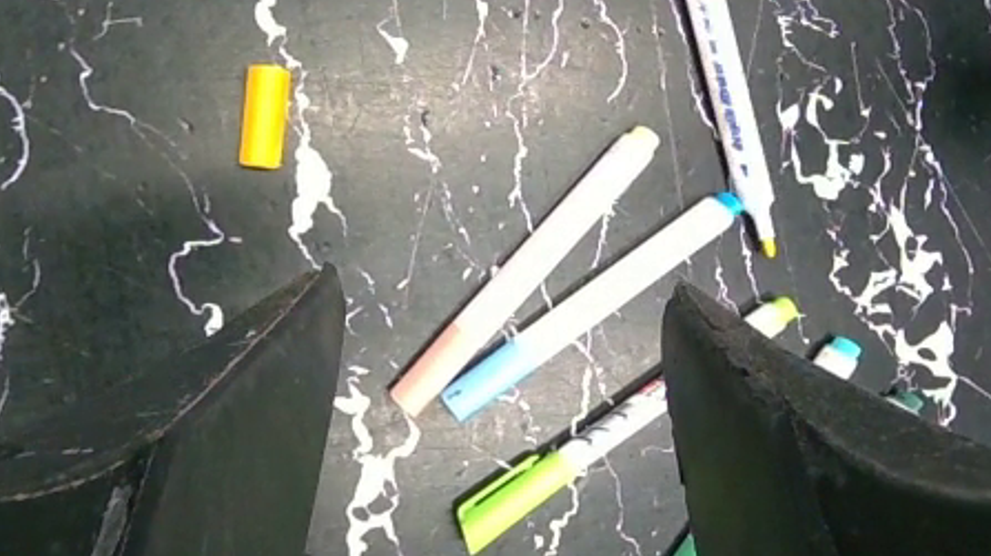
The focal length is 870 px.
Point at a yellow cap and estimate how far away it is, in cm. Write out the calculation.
Position in the image: (269, 80)
Opposite edges: (260, 168), (269, 64)
Size in pixels = sqrt((269 - 260)^2 + (168 - 64)^2) = 104 px
True size ≈ 3.1 cm
Distance = focal length * true size / size in pixels = 870 * 3.1 / 104 = 25.9 cm
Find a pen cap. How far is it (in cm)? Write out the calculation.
Position in the image: (539, 477)
Opposite edges: (463, 532), (564, 456)
Size in pixels = sqrt((564 - 463)^2 + (532 - 456)^2) = 126 px
True size ≈ 4.1 cm
Distance = focal length * true size / size in pixels = 870 * 4.1 / 126 = 28.3 cm
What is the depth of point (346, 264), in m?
0.28
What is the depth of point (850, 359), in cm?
31.7
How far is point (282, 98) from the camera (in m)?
0.26
